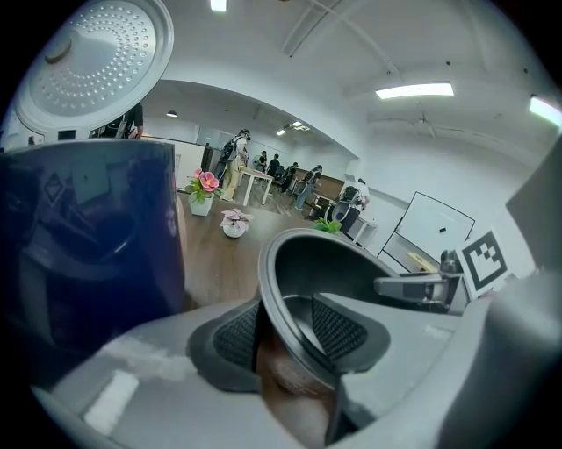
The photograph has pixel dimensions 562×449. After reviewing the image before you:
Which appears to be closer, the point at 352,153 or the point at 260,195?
the point at 352,153

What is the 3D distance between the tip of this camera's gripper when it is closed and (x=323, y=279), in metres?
0.08

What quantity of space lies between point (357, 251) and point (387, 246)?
9.865 ft

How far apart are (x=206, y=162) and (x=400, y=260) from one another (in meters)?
4.19

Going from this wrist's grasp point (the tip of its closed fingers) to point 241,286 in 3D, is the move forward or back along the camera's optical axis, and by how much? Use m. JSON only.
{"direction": "forward", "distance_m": 0.126}

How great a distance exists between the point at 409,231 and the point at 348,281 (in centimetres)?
279.0

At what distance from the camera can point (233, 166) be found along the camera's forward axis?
236.3cm

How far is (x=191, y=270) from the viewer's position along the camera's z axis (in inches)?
8.46

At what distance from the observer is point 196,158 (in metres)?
1.97

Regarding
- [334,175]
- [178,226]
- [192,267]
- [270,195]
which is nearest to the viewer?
[178,226]

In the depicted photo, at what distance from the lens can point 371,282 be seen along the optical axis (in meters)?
0.16

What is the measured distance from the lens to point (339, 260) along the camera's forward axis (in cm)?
17.5

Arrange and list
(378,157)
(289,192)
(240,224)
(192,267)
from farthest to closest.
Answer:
(289,192) > (378,157) > (240,224) > (192,267)

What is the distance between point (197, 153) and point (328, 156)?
165.08 inches

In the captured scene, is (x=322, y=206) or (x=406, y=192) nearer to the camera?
(x=406, y=192)

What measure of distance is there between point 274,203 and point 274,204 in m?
0.18

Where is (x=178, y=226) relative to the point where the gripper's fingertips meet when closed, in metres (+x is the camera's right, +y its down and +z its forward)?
(-0.116, -0.056, 0.002)

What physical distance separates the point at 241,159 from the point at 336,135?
7.204 ft

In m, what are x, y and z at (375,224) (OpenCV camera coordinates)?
(1.927, -0.102, 2.561)

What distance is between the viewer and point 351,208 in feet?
7.80

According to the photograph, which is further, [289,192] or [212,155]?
[289,192]

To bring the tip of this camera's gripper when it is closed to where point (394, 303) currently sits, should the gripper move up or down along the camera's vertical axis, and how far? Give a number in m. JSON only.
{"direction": "down", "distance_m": 0.047}

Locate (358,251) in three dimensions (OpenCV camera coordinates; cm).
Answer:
(10.5, 3.1, 17.7)

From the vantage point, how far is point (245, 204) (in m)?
2.74

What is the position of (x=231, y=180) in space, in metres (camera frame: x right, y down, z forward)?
(-1.110, -1.002, 2.477)

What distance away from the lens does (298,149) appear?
207.87 inches

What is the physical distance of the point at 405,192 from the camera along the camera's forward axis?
2121mm
